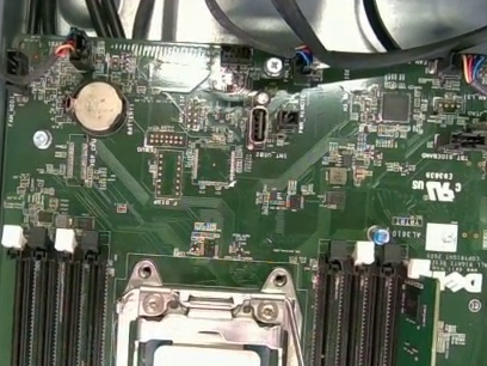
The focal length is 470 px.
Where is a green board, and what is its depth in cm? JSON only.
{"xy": [174, 190], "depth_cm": 19.7}
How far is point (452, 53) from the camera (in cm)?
18.8
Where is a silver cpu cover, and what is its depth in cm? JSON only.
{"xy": [190, 346], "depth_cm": 18.8}
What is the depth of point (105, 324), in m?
0.195
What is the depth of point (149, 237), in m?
0.197
